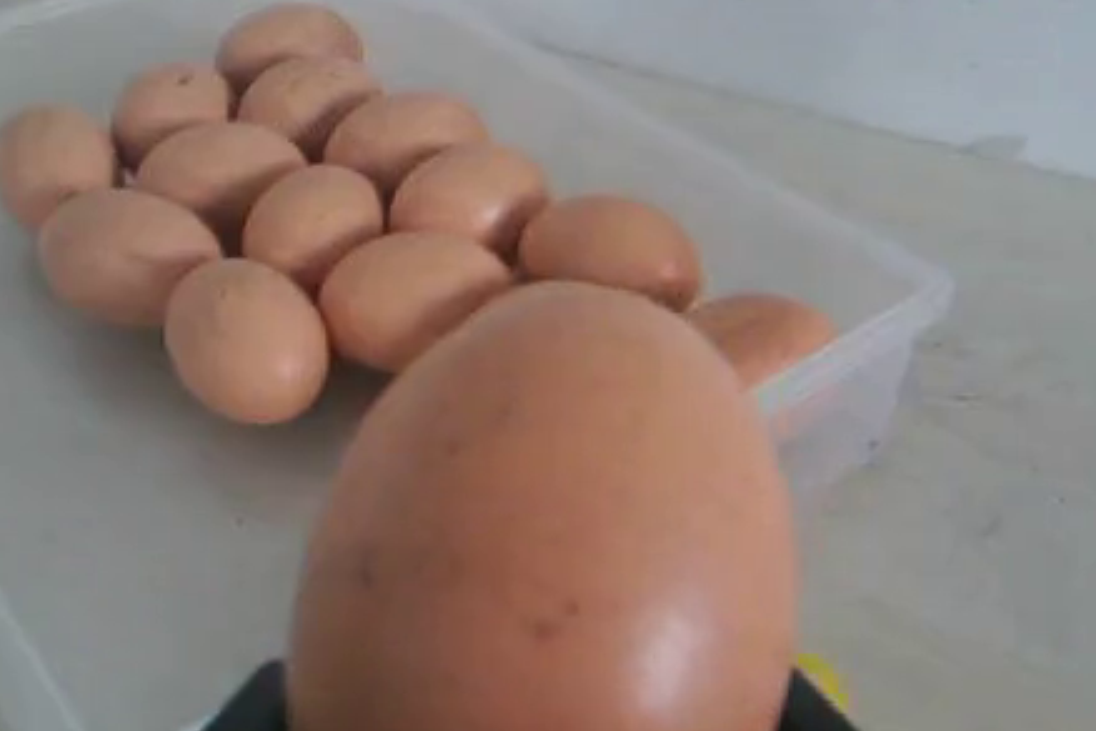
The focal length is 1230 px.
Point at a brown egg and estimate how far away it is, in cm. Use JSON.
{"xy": [541, 654], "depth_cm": 8.9}
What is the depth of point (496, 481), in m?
0.094
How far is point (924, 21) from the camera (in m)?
0.459
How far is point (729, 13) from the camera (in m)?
0.495
